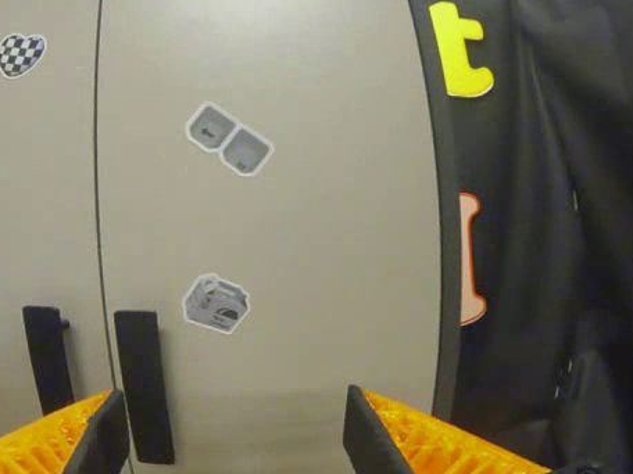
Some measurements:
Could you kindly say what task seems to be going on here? Possibly opening a cabinet door
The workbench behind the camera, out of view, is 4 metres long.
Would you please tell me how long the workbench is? The workbench is 4 metres long.
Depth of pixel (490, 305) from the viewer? approximately 94.9 centimeters
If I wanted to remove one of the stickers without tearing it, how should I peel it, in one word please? Slowly
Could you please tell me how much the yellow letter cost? I'm afraid the photo can't tell me what it cost.
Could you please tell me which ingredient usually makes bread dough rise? Yeast, usually
